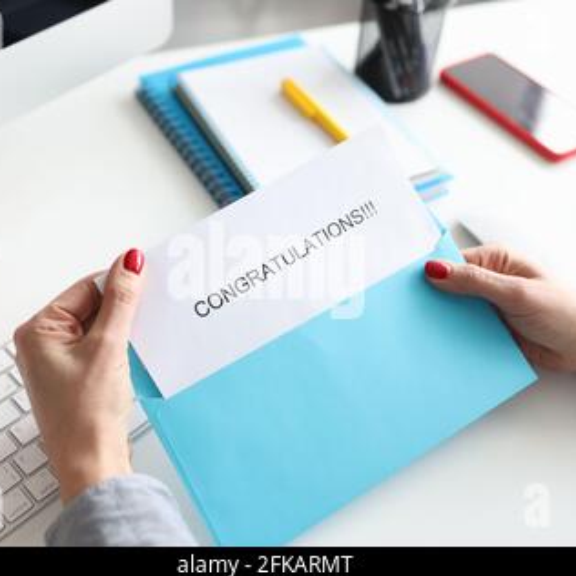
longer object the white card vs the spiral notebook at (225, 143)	the spiral notebook
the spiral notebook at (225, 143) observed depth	33 inches
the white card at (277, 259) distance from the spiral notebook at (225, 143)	7 inches
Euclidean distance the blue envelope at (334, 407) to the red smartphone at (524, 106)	14 inches
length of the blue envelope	8 inches
